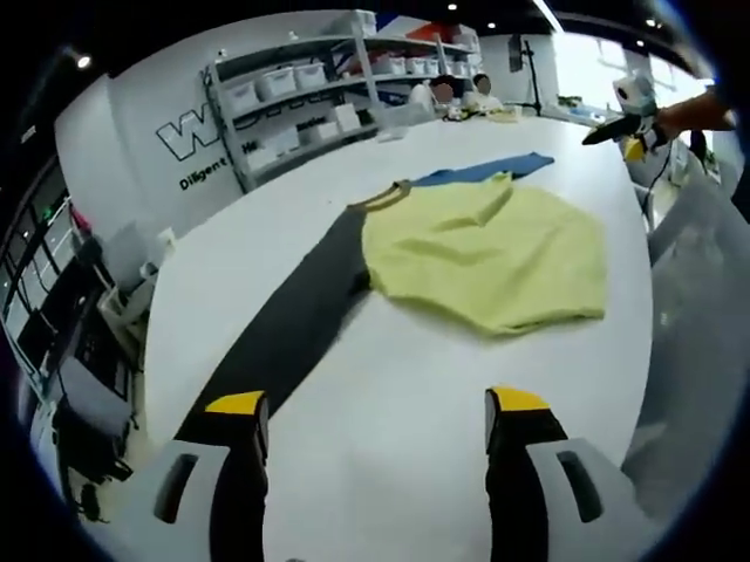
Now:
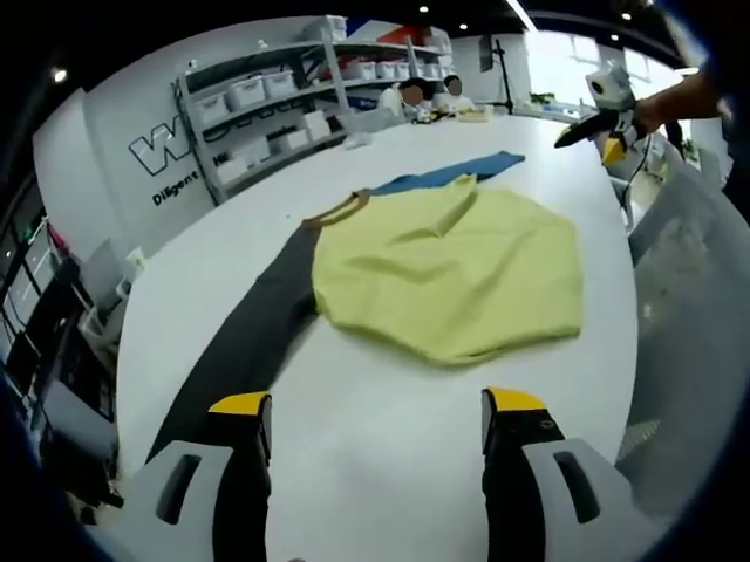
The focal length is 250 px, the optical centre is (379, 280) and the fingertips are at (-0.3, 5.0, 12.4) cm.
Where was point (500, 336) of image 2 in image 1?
[537, 313]
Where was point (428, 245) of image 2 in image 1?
[470, 232]
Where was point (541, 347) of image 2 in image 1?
[572, 324]
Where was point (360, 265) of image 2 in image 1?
[408, 247]
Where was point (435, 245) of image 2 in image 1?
[476, 233]
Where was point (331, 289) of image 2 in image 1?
[383, 267]
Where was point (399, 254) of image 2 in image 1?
[443, 239]
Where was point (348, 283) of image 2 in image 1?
[399, 262]
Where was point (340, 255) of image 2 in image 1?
[389, 238]
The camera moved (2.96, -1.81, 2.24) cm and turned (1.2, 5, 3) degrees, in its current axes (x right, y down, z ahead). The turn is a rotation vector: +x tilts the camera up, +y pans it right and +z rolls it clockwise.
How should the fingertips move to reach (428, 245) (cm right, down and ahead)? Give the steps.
In image 1: (470, 232)
Lens distortion: too large to triangulate
Depth ≈ 28.0 cm
Right of the camera = (x - centre x) × depth / focal length = (428 - 379) × 28.0 / 250 = 5.5 cm
Down from the camera = (y - centre y) × depth / focal length = (245 - 280) × 28.0 / 250 = -3.9 cm
Offset = (right, down, depth) - fingertips = (5.5, -3.9, 28.0) - (-0.3, 5.0, 12.4) = (5.8, -8.9, 15.6) cm
Between the fingers? no
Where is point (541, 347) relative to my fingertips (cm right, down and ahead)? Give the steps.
In image 1: (572, 324)
Lens distortion: too large to triangulate
Depth ≈ 16.8 cm
Right of the camera ≈ 13.3 cm
Down from the camera ≈ 5.5 cm
Offset = (right, down, depth) - fingertips = (13.3, 5.5, 16.8) - (-0.3, 5.0, 12.4) = (13.6, 0.5, 4.4) cm
Between the fingers? no
